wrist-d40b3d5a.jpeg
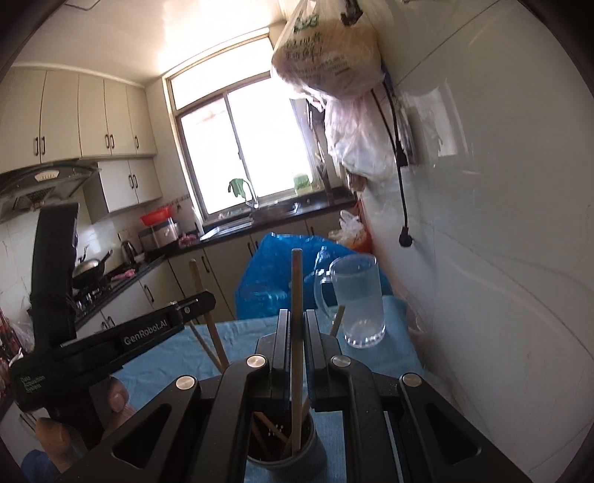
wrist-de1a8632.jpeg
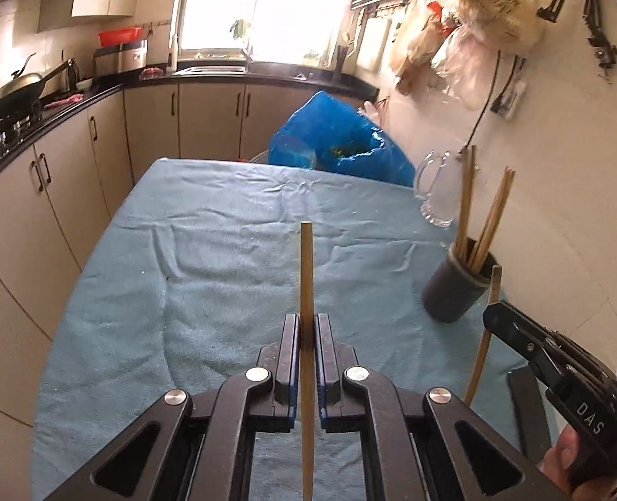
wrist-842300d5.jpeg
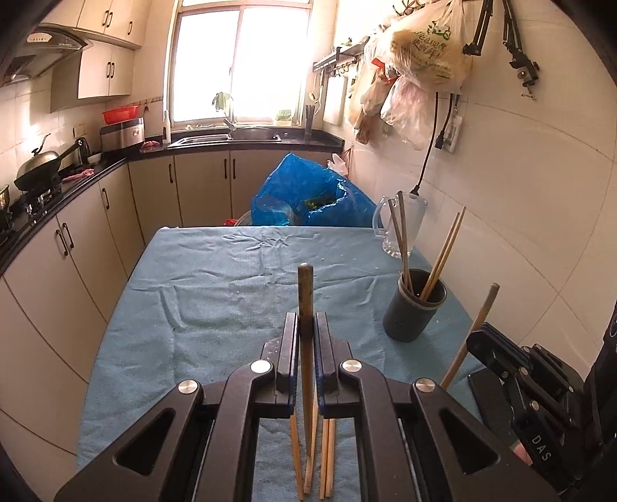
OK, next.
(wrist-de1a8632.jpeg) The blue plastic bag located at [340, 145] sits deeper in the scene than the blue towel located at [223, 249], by 46cm.
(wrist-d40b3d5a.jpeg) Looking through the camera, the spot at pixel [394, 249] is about 73cm away.
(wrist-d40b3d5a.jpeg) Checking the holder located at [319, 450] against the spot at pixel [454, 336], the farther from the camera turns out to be the spot at pixel [454, 336].
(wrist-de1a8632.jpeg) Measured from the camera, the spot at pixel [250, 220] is 41cm away.
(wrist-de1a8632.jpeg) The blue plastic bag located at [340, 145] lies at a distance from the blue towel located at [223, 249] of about 62cm.
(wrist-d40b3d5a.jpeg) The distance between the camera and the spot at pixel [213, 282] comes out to 161cm.
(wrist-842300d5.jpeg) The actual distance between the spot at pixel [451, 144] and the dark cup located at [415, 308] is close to 53cm.
